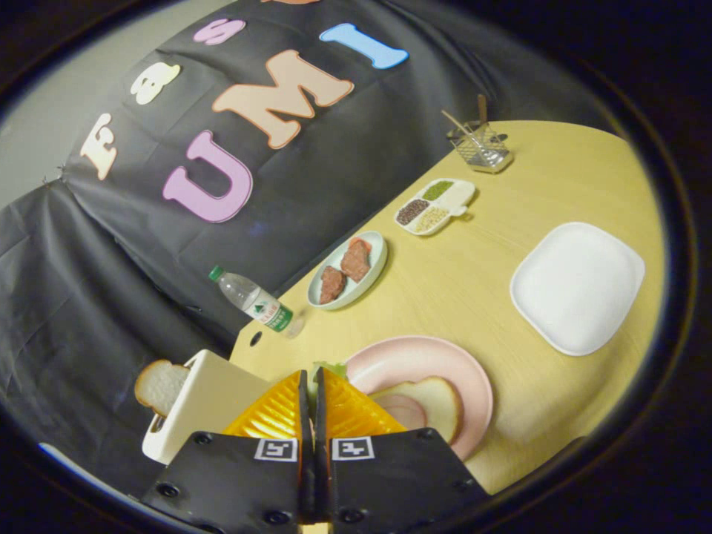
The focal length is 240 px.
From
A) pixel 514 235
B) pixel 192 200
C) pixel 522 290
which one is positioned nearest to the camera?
pixel 522 290

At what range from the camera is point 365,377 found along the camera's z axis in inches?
10.06

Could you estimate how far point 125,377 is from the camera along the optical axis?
0.418 m

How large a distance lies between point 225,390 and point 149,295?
73.2 cm

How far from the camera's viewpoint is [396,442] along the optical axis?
2.46 inches

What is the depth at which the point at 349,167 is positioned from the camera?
0.696 meters

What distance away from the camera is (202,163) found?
2.010 ft

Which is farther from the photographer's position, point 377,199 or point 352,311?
point 377,199

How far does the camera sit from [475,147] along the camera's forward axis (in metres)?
0.370

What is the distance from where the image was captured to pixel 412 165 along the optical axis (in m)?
0.708

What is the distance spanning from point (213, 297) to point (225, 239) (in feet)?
0.870

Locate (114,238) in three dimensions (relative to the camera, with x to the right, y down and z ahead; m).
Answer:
(-0.964, -0.154, 0.613)

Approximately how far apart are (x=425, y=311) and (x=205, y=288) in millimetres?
812

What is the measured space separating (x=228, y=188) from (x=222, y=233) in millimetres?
183

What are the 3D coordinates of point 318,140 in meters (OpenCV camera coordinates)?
(-0.096, -0.444, 0.643)

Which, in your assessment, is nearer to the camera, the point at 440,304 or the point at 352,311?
the point at 440,304

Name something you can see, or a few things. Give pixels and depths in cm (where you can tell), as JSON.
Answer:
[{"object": "pale grey wall", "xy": [42, 142]}, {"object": "light wooden table", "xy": [487, 267], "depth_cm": 27.2}]

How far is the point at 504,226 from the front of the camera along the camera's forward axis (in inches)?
11.55
